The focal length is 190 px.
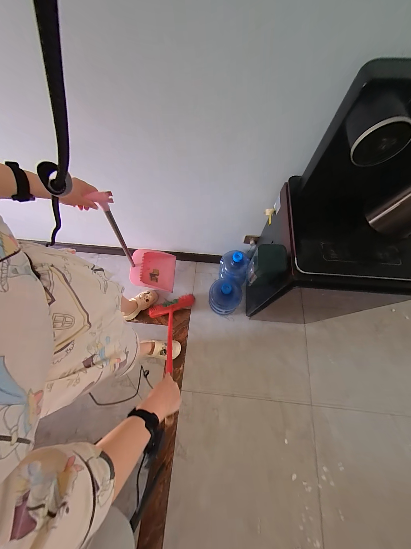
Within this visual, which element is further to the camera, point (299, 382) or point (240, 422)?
point (299, 382)

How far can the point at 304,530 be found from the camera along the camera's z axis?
94.6 centimetres

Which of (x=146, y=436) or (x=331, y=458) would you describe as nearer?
(x=146, y=436)

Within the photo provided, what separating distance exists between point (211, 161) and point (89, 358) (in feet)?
1.92

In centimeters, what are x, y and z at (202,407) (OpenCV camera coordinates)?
(-1.9, 81.0, 114.4)

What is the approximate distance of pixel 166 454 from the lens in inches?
41.26

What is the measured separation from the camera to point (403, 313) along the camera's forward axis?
4.258 feet

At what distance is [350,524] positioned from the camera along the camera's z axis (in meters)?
1.06

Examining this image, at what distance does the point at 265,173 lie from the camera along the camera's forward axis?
26.11 inches

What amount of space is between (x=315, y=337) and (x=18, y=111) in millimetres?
1607

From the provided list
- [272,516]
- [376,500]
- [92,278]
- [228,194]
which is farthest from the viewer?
[376,500]

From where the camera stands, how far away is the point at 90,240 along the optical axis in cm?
105.4

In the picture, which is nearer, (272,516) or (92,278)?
(92,278)

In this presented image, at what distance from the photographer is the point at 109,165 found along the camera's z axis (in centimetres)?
58.4

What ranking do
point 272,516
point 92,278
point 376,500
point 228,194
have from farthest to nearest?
point 376,500 > point 272,516 > point 228,194 > point 92,278

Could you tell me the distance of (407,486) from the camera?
0.96m

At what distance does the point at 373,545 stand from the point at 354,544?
0.317 feet

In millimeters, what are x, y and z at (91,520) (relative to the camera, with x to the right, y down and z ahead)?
(-144, 309, 237)

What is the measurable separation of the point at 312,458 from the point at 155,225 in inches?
58.73

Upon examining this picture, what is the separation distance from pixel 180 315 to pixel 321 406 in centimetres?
103.7

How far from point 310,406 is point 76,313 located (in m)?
1.39

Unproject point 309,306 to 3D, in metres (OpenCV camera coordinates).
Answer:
(0.618, 0.192, 1.112)

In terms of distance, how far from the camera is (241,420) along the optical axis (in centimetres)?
109.4
